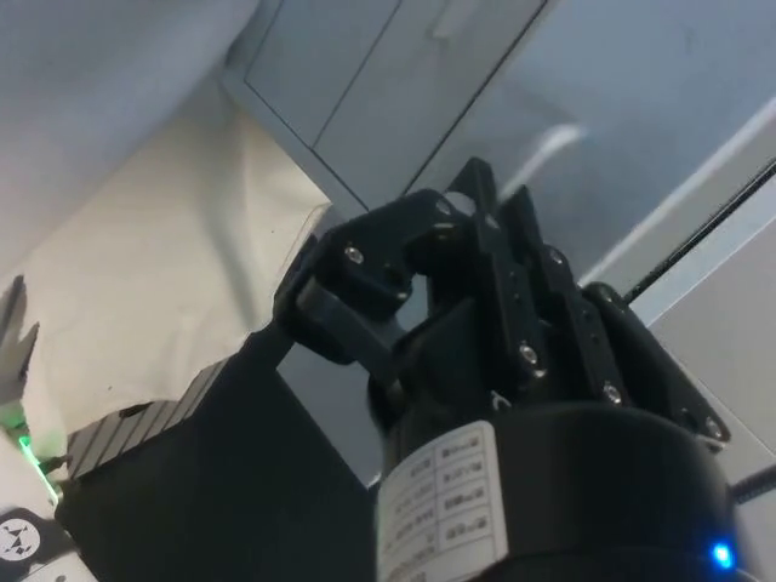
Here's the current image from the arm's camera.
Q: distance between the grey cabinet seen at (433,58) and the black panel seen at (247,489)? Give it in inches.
about 34.0 in
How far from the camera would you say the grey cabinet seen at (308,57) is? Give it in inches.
about 20.1 in
